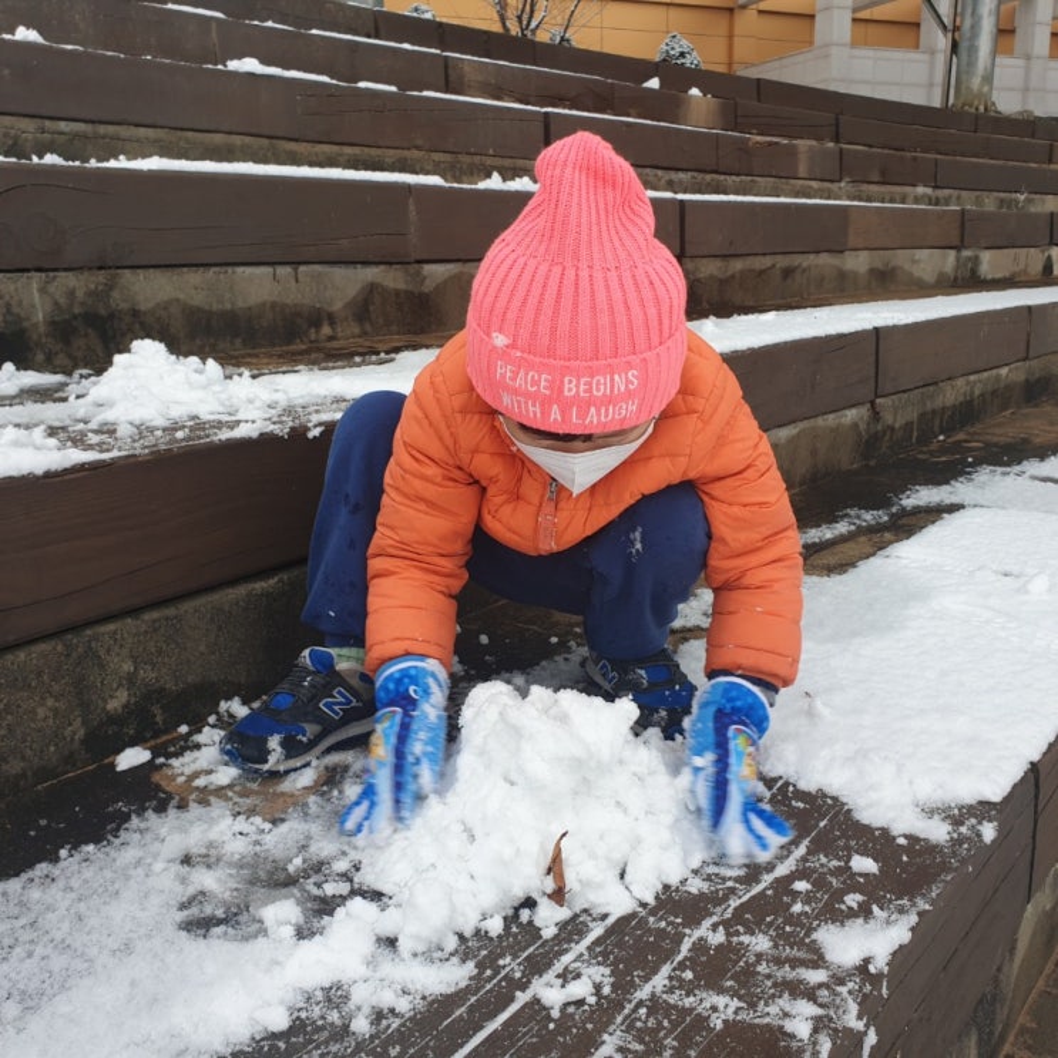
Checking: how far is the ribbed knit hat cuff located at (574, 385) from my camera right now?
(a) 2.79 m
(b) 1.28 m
b

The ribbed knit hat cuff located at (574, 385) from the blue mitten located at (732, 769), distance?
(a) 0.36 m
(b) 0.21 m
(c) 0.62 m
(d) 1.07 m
a

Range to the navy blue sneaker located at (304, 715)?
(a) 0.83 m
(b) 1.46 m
b

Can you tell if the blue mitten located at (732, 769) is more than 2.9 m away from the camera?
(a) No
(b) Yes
a

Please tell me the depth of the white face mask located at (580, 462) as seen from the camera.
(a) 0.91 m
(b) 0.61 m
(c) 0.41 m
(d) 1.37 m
d

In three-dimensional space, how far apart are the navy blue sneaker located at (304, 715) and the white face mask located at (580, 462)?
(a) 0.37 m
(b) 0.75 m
a

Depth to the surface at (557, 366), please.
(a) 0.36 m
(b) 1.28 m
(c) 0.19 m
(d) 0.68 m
b

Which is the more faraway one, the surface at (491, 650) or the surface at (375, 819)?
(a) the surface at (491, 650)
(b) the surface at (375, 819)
a

